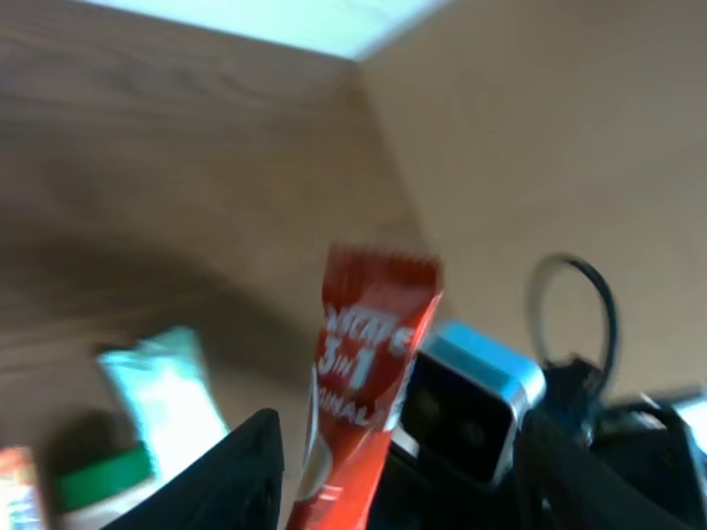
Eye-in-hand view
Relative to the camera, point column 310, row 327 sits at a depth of 66.0 cm.
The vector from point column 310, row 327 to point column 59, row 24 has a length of 43.5 cm.
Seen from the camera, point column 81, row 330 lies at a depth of 43.8 cm.
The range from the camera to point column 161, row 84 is 58.8 cm.
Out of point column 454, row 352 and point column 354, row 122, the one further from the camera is point column 354, row 122.
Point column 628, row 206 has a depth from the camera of 77.4 cm.
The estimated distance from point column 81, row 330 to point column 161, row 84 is 31.1 cm.
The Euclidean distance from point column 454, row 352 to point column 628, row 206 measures 76.2 cm.
